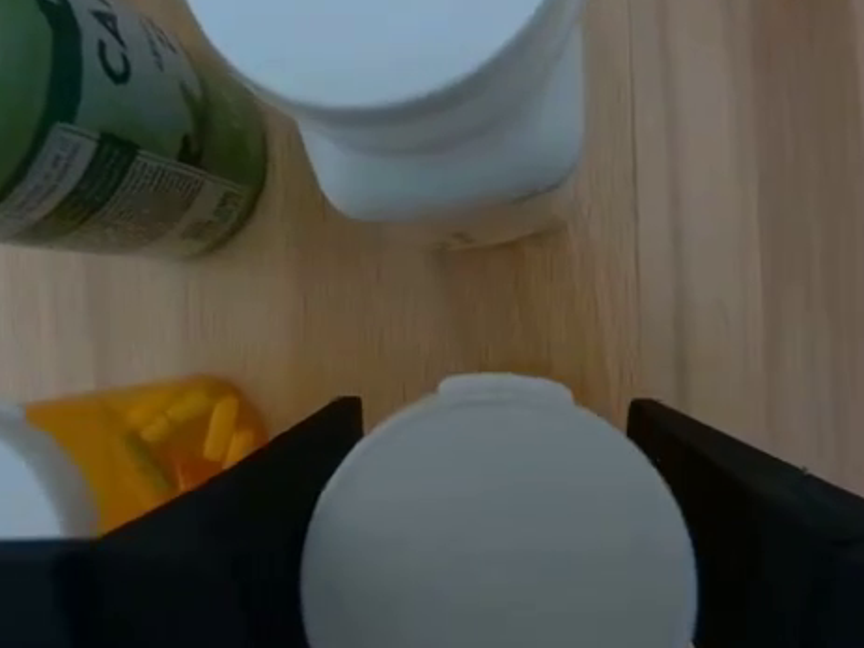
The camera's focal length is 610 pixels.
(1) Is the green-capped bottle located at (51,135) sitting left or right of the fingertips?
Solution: left
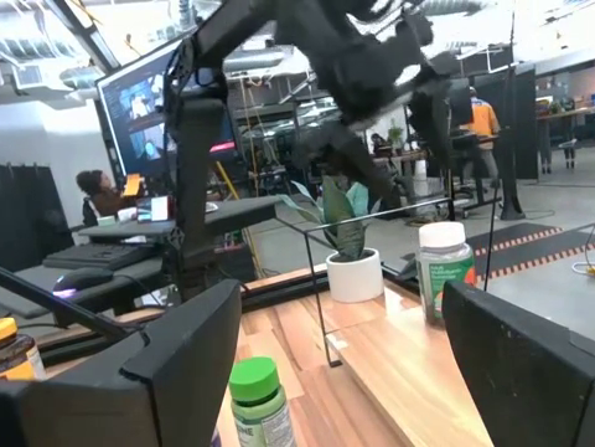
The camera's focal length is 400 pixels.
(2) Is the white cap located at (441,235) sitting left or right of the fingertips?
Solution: right
